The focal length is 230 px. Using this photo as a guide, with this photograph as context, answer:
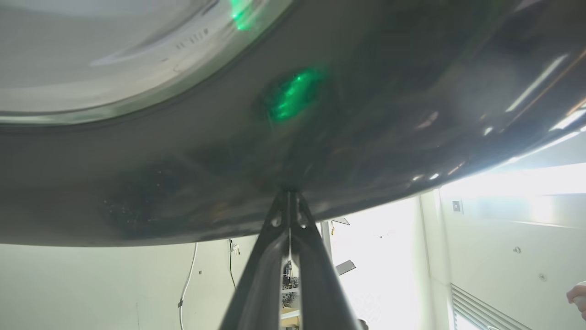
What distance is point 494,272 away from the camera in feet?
6.86

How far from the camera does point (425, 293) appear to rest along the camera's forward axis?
2653 millimetres

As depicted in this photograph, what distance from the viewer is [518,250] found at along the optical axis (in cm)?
190.0

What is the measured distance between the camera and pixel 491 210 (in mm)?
2145

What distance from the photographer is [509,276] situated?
1.96 m

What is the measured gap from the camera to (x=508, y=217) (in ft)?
6.56

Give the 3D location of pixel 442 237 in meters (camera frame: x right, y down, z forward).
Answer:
(1.753, 0.869, 2.615)

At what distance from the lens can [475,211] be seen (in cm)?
229.4

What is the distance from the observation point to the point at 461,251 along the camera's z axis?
242.4cm

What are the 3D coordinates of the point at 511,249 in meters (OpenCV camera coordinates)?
(1.966, 0.774, 1.957)

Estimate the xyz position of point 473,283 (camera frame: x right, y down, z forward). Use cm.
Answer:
(187.5, 124.8, 228.6)

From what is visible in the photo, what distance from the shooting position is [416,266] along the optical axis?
2672 millimetres
